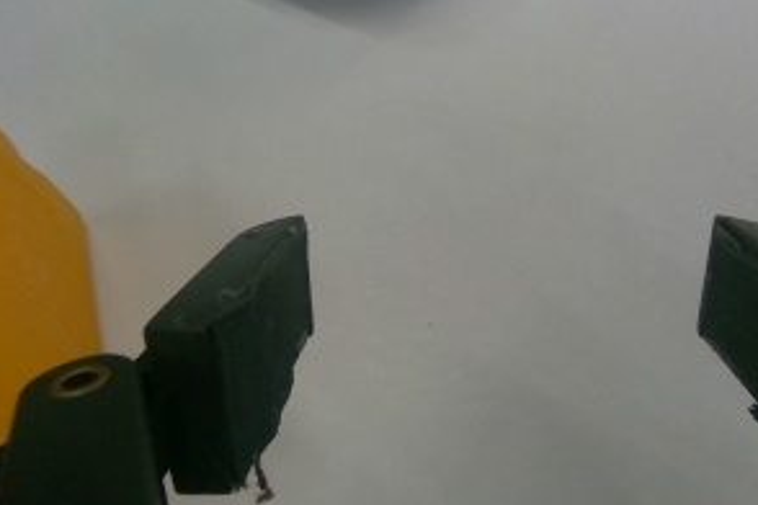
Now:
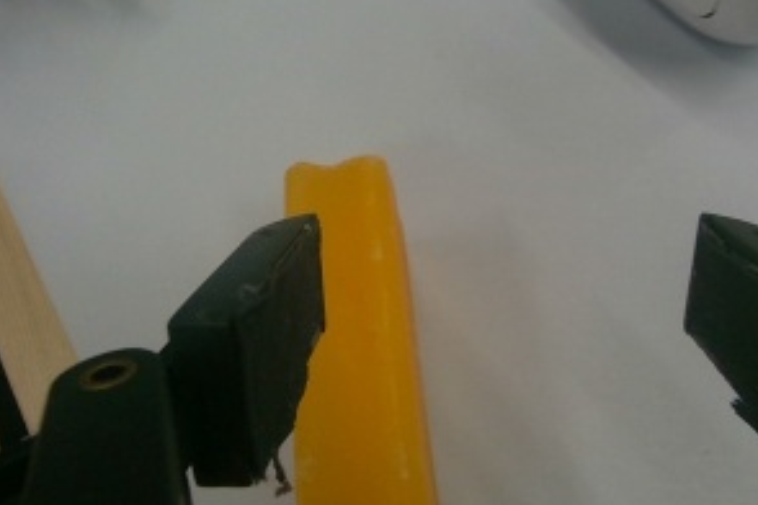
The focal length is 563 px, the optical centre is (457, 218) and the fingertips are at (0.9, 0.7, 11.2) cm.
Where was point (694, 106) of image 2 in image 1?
[383, 35]
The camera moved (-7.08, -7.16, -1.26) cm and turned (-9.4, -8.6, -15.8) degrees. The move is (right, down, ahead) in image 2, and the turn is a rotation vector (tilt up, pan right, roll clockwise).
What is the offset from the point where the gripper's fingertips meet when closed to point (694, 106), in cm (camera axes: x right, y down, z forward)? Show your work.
In image 1: (383, 35)
Lens distortion: small
Without the rotation = (383, 35) rotated by (9.4, 8.6, 15.8) degrees = (534, -75)
Parallax in y = -75 - 106 = -181 px
Pixels from centre = -75 - 218 = -293 px
Depth = (focal length * move down - pixels from centre * move ahead) / parallax = (563 * (-7.16) - (-293) * (-1.26)) / (-181) = (-4031.08 - 369.18) / (-181) = -4400.26 / (-181) = 24.3 cm
Right of the camera = (x - centre x) * depth / focal length = (694 - 457) * 24.3 / 563 = 10.2 cm
Down from the camera = (y - centre y) * depth / focal length = (106 - 218) * 24.3 / 563 = -4.8 cm
Offset = (right, down, depth) - fingertips = (10.2, -4.8, 24.3) - (0.9, 0.7, 11.2) = (9.3, -5.5, 13.1) cm
Between the fingers? no
